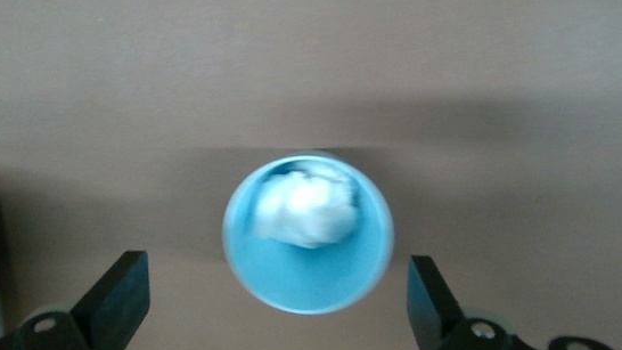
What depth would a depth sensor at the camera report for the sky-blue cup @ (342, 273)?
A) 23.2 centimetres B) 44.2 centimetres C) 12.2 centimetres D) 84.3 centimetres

A

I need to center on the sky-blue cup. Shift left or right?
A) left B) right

B

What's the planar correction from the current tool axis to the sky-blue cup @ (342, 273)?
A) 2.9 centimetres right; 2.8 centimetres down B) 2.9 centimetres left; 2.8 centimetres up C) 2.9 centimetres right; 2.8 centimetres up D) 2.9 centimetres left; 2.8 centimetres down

A

